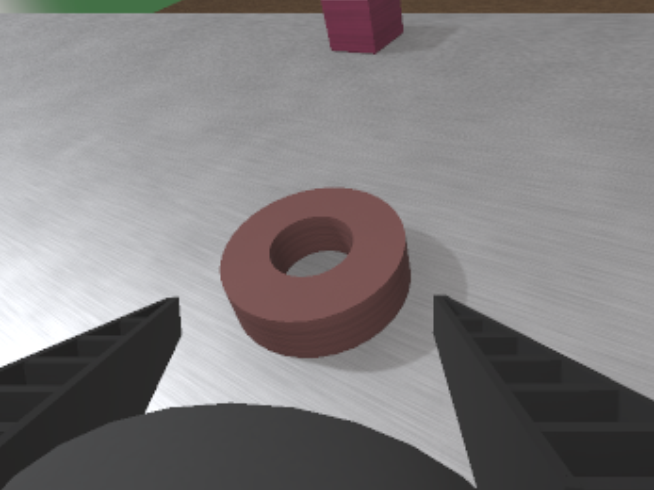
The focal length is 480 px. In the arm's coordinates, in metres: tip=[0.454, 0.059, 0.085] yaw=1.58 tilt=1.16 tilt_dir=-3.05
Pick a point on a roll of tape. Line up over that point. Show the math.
Roll of tape: at (328, 298)
Spot straight below the gripper: (335, 401)
Gap right in the image ~ 0.001 m
Gap up in the image ~ 0.024 m
Image right, in the arm's axes = (cos(yaw), sin(yaw)) = (cos(1.58), sin(1.58)) = (-0.009, 1.000)
Image up, in the arm's axes = (-sin(yaw), cos(yaw)) = (-1.000, -0.009)
Move = gap right * image right + gap up * image up = 0.001 * (-0.009, 1.000) + 0.024 * (-1.000, -0.009) = (-0.024, 0.001) m
New position = tip + move = (0.454, 0.059) + (-0.024, 0.001) = (0.430, 0.060) m
Distance to move = sqrt((-0.024)**2 + 0.001**2) = 0.024 m
Lined up already (within 0.02 m)? 0.024 >= 0.02, so no
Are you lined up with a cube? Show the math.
Cube: at (362, 16)
Spot straight below the gripper: (335, 401)
Gap right in the image ~ 0.025 m
Gap up in the image ~ 0.279 m
Image right, in the arm's axes = (cos(yaw), sin(yaw)) = (cos(1.58), sin(1.58)) = (-0.009, 1.000)
Image up, in the arm's axes = (-sin(yaw), cos(yaw)) = (-1.000, -0.009)
Move = gap right * image right + gap up * image up = 0.025 * (-0.009, 1.000) + 0.279 * (-1.000, -0.009) = (-0.279, 0.022) m
New position = tip + move = (0.454, 0.059) + (-0.279, 0.022) = (0.175, 0.081) m
Distance to move = sqrt((-0.279)**2 + 0.022**2) = 0.280 m
Lined up (within 0.02 m)? 0.280 >= 0.02, so no
